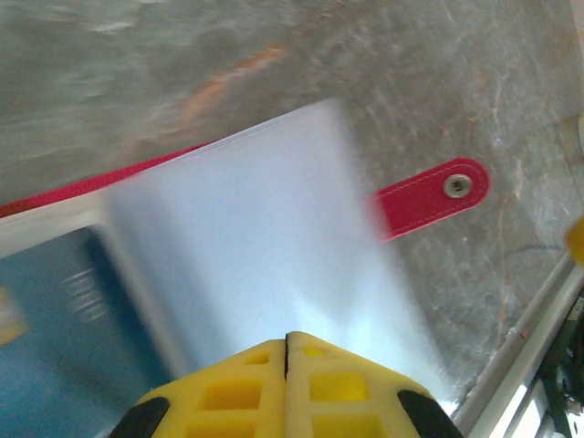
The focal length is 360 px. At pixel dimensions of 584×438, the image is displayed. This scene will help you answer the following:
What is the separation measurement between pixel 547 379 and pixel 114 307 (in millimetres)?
311

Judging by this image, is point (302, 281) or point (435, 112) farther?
point (435, 112)

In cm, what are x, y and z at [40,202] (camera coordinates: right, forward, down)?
(-5.9, 8.5, -0.4)

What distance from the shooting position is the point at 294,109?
140 millimetres

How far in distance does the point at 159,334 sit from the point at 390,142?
0.448 feet

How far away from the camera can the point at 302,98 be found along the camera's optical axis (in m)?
0.143

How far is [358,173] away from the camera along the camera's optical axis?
159 mm

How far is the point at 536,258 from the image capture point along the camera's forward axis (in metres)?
0.280

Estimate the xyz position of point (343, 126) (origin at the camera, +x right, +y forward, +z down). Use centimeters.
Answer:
(2.4, 15.6, -4.1)

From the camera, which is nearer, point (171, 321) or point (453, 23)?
point (171, 321)

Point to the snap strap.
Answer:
(429, 196)

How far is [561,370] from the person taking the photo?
273 millimetres

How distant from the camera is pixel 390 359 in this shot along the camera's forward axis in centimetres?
15.4

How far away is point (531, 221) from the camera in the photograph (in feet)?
0.930

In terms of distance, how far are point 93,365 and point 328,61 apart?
5.53 inches

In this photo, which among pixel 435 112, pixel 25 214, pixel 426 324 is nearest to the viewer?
pixel 25 214

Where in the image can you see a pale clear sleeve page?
[265,237]

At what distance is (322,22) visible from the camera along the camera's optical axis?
6.15 inches

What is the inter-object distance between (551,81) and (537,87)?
0.162 ft
